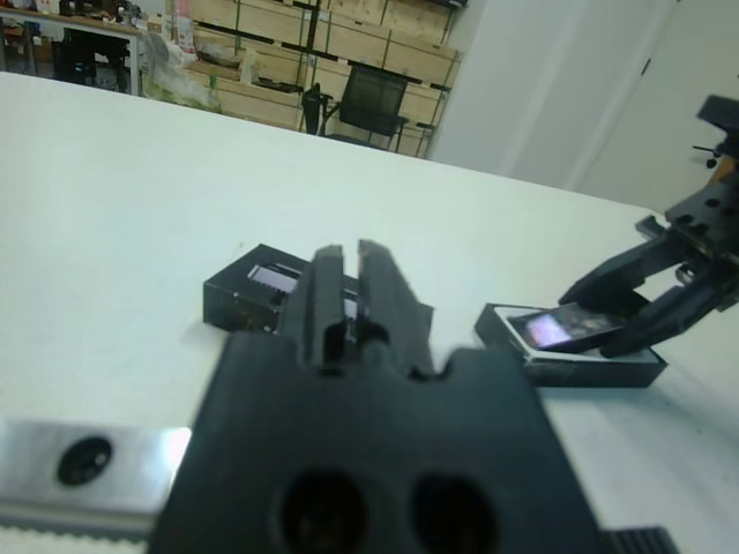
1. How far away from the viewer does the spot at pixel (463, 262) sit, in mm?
approximately 320 millimeters
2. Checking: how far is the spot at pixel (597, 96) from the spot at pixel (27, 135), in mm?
approximately 3092 millimeters
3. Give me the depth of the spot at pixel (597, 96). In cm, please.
approximately 235.4 centimeters
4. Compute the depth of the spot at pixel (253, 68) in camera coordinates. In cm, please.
approximately 255.9 centimeters
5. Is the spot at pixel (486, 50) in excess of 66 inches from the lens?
yes
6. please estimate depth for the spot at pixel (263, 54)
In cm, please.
approximately 253.5 centimeters
